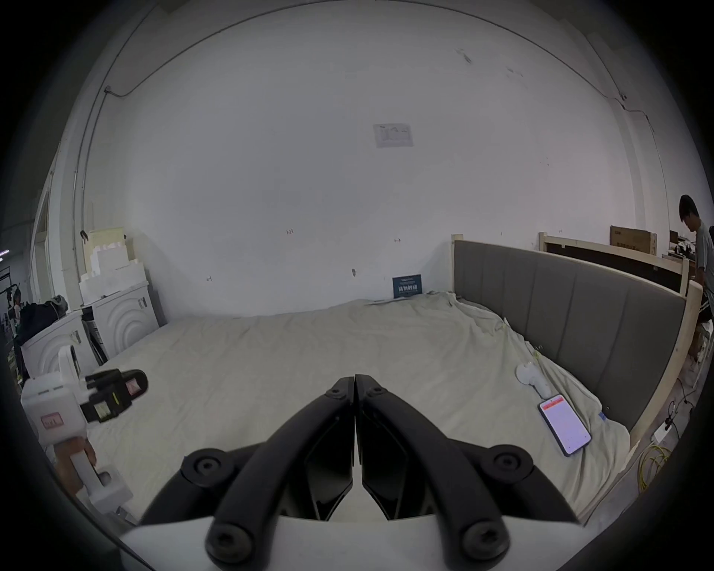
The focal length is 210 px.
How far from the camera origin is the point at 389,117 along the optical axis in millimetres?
998

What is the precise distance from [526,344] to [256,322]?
1.243 meters

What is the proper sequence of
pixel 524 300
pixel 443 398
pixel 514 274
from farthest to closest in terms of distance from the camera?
pixel 514 274
pixel 524 300
pixel 443 398

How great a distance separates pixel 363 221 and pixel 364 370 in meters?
0.834

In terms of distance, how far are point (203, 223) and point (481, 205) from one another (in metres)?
1.814

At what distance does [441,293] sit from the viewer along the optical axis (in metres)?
1.131

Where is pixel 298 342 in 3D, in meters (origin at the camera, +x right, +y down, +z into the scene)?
(-0.239, 0.231, 0.818)

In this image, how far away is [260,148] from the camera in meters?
1.025

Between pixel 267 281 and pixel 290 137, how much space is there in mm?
899

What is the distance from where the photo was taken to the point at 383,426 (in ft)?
0.220

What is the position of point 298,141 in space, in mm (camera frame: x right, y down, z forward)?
(-347, -855, 1028)

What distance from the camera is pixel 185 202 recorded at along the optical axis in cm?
107.8

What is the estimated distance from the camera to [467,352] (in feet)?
1.911

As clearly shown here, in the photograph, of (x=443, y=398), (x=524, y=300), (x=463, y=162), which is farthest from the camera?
(x=463, y=162)

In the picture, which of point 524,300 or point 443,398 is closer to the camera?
point 443,398

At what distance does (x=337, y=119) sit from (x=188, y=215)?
116.9 centimetres

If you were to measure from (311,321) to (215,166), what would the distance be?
1.186m

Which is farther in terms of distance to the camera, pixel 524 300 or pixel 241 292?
pixel 241 292

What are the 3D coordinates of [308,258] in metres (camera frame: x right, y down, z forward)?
(-0.284, -0.163, 1.206)

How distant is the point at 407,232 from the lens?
3.880ft

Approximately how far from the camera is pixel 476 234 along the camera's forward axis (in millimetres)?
1190

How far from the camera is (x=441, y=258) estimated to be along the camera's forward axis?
1223 millimetres

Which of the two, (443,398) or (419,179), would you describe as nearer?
(443,398)
